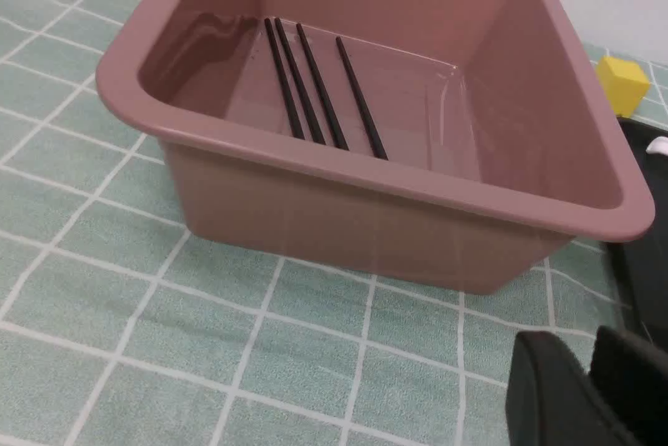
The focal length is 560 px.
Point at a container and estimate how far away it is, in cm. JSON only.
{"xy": [353, 169], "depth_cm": 19.8}
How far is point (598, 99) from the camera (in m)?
0.29
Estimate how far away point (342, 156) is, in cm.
20.0
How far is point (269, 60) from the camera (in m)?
0.39
